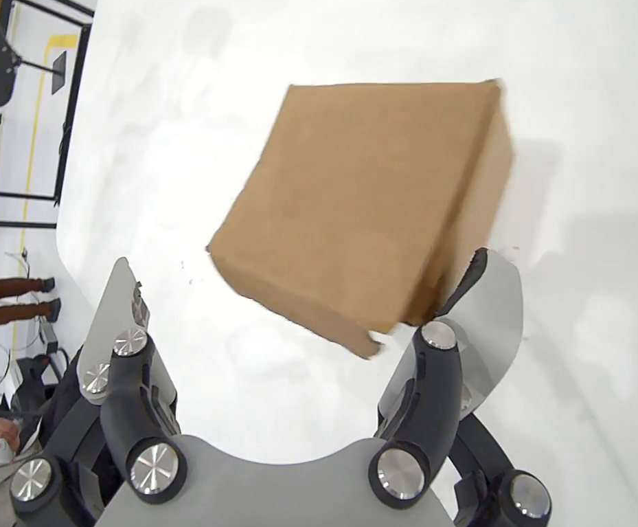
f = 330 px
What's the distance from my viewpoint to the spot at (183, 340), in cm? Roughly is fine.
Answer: 32 centimeters
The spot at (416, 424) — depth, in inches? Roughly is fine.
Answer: 3 inches
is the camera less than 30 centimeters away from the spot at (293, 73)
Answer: yes
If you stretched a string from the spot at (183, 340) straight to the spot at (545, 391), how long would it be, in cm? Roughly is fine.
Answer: 29 centimeters
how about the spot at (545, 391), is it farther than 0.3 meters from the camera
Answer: no
